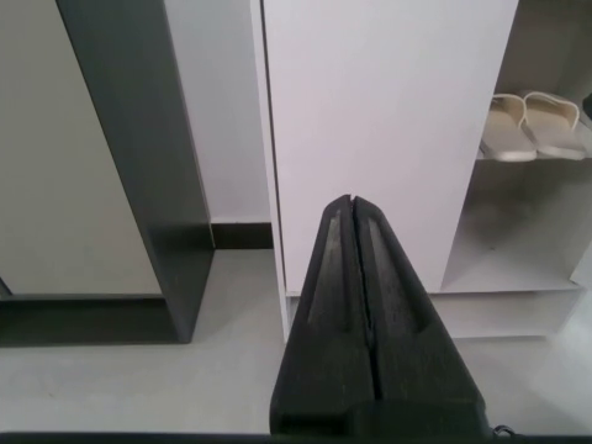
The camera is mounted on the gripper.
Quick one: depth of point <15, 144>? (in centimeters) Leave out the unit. 50.2
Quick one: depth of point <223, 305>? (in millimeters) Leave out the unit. 822
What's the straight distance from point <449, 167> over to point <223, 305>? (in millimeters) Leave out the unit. 520
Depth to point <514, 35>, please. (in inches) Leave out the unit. 25.9
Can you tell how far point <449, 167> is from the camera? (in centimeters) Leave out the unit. 49.5
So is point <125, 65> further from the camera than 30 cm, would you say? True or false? True.
